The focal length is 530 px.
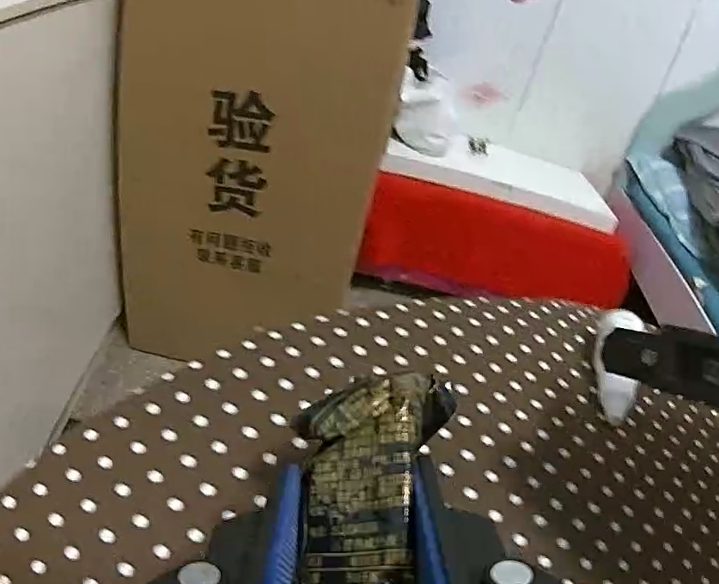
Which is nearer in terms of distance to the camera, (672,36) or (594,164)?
(672,36)

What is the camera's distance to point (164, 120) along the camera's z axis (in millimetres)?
800

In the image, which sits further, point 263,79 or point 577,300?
point 577,300

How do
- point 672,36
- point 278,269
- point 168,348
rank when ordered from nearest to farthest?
point 278,269 → point 168,348 → point 672,36

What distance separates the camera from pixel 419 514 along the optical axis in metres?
0.093

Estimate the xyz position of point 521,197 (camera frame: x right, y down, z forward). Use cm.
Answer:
(41.3, -24.7, 129.4)

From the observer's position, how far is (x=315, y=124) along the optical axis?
2.642 feet

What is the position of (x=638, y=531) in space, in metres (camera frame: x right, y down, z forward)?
(0.112, 0.092, 0.172)

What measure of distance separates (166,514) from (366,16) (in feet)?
2.369

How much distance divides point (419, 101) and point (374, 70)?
0.533 meters

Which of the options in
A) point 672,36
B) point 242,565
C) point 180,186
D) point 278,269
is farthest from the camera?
point 672,36

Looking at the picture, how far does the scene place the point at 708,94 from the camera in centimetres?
131.2

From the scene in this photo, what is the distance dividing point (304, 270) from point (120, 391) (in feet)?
1.520

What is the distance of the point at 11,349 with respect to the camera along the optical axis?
0.631 m

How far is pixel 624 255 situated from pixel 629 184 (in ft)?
1.022

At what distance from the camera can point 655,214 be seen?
4.362 feet

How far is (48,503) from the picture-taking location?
0.438ft

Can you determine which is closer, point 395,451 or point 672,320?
point 395,451

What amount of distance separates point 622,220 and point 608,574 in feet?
4.983

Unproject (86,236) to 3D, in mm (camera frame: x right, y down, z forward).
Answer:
(-469, -104, 823)

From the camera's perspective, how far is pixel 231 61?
2.419 ft

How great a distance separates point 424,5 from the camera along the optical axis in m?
1.207

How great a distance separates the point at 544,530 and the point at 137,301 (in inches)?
40.24
